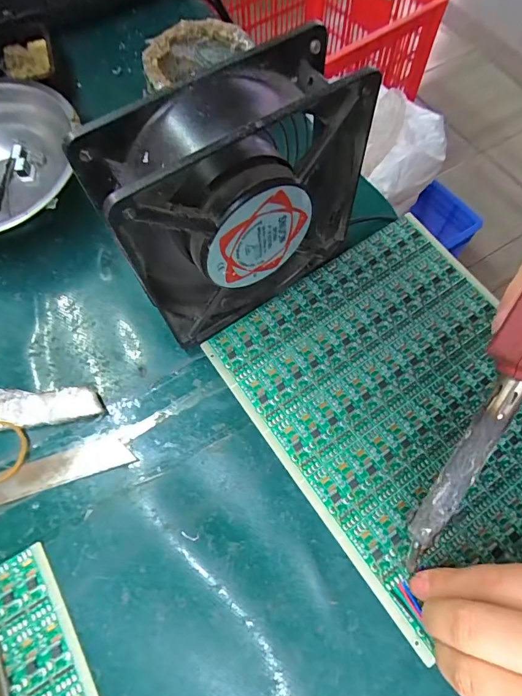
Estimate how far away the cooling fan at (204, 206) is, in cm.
20.0
